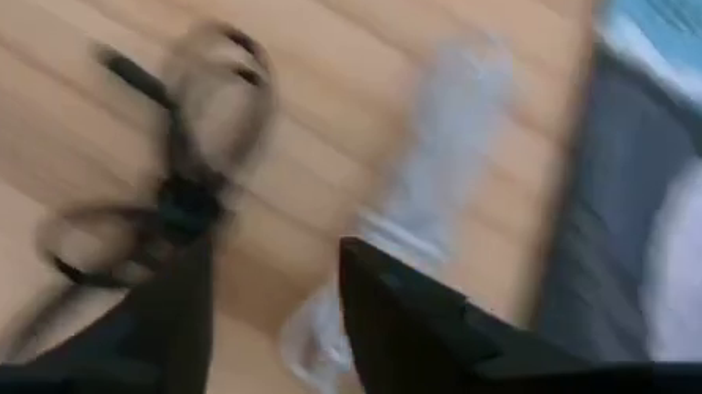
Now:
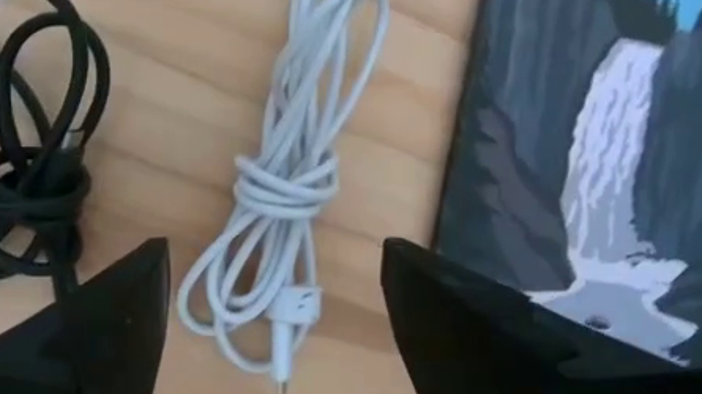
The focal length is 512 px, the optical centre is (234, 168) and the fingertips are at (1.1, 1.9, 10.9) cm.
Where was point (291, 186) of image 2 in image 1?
[416, 240]
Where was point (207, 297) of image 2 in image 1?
[321, 347]
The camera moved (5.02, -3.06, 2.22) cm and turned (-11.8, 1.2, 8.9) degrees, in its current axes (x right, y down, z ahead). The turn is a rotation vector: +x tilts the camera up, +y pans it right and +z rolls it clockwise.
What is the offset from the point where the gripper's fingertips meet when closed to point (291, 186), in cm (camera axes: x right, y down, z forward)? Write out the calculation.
In image 1: (416, 240)
Lens distortion: small
With the camera's turn undone = (416, 240) rotated by (11.8, -1.2, -8.9) degrees = (404, 106)
Shift in x = 404 − 291 = 113 px
Pixels from centre = 404 − 234 = 170 px
Depth = (focal length × move right − pixels from centre × move ahead) ÷ shift = (512 × 5.02 − 170 × 2.22) ÷ 113 = (2570.24 − 377.4) ÷ 113 = 2192.84 ÷ 113 = 19.4 cm
Right of the camera = (x − centre x) × depth ÷ focal length = (291 − 234) × 19.4 ÷ 512 = 2.2 cm
Down from the camera = (y − centre y) × depth ÷ focal length = (186 − 168) × 19.4 ÷ 512 = 0.7 cm
Offset = (right, down, depth) − fingertips = (2.2, 0.7, 19.4) − (1.1, 1.9, 10.9) = (1.1, -1.2, 8.5) cm
Between the fingers? no
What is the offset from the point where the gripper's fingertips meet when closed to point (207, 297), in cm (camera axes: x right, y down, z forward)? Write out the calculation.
In image 1: (321, 347)
Lens distortion: small
With the camera's turn undone = (321, 347) rotated by (11.8, -1.2, -8.9) degrees = (324, 221)
Shift in x = 324 − 207 = 117 px
Pixels from centre = 324 − 234 = 90 px
Depth = (focal length × move right − pixels from centre × move ahead) ÷ shift = (512 × 5.02 − 90 × 2.22) ÷ 117 = (2570.24 − 199.8) ÷ 117 = 2370.44 ÷ 117 = 20.3 cm
Right of the camera = (x − centre x) × depth ÷ focal length = (207 − 234) × 20.3 ÷ 512 = -1.1 cm
Down from the camera = (y − centre y) × depth ÷ focal length = (297 − 168) × 20.3 ÷ 512 = 5.1 cm
Offset = (right, down, depth) − fingertips = (-1.1, 5.1, 20.3) − (1.1, 1.9, 10.9) = (-2.2, 3.2, 9.4) cm
Between the fingers? no
